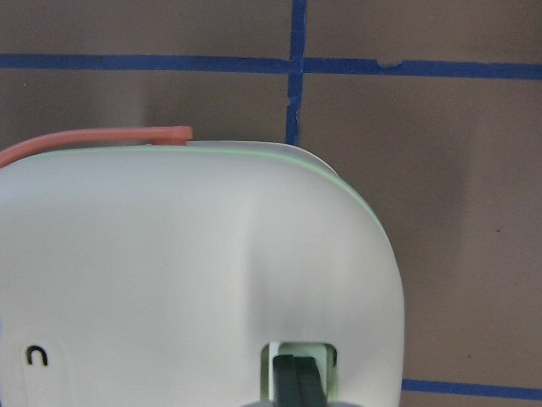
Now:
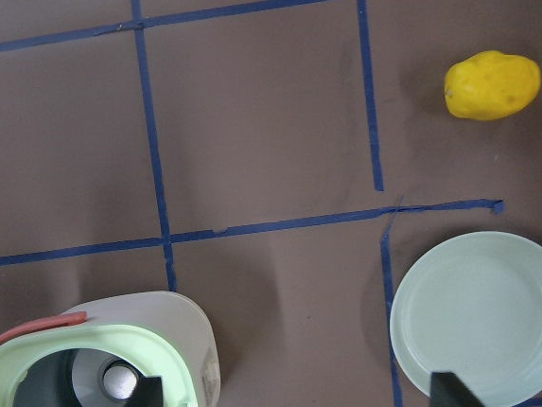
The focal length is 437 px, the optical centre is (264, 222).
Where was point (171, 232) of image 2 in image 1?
[306, 54]
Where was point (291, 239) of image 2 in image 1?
[505, 98]
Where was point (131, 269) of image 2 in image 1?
[230, 106]
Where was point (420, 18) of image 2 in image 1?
out of view
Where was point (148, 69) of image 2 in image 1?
out of view
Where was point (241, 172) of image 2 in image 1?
out of view
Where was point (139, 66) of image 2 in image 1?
out of view
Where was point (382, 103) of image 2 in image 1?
out of view
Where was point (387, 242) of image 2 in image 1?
out of view
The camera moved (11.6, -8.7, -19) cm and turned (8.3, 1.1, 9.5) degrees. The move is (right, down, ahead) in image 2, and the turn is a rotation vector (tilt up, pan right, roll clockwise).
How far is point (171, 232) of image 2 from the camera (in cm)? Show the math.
Match in image 1: (306, 54)
Lens distortion: small
Corrected for the turn = (306, 54) rotated by (-8.3, -1.1, -9.5) degrees = (274, 120)
Parallax in y = 120 − 232 = -112 px
Pixels from centre = 120 − 222 = -102 px
Depth = (focal length × move down − pixels from centre × move ahead) / parallax = (437 × (-8.7) − (-102) × (-19)) / (-112) = (-3801.9 − 1938) / (-112) = -5739.9 / (-112) = 51.2 cm
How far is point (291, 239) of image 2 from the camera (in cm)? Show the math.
Match in image 1: (505, 98)
Lens distortion: small
Corrected for the turn = (505, 98) rotated by (-8.3, -1.1, -9.5) degrees = (468, 130)
Parallax in x = 468 − 291 = 177 px
Pixels from centre = 468 − 264 = 204 px
Depth = (focal length × move right − pixels from centre × move ahead) / parallax = (437 × 11.6 − 204 × (-19)) / 177 = (5069.2 − (-3876)) / 177 = 8945.2 / 177 = 50.5 cm
